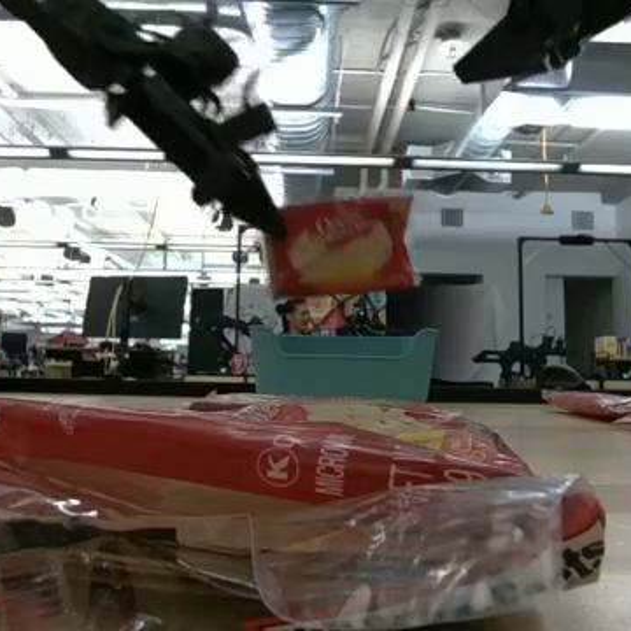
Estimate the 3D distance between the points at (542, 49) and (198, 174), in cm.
33.5
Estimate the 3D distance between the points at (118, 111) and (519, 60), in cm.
36.6
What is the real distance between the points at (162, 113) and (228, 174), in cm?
11.0
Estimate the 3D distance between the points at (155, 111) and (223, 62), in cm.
10.3
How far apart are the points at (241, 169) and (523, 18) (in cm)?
26.2
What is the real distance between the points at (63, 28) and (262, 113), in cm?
19.2
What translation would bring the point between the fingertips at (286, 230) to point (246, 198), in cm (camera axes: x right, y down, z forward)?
-4.1, -3.0, -2.6
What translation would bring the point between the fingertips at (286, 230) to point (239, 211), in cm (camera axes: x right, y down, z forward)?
-4.8, -1.6, -2.9
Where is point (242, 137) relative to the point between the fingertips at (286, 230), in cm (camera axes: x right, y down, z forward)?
-4.2, -8.6, -5.3
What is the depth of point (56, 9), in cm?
52.4
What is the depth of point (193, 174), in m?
0.591
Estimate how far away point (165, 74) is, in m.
0.594
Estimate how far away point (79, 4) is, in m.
0.530
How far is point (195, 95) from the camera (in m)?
0.609
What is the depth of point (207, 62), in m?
0.597
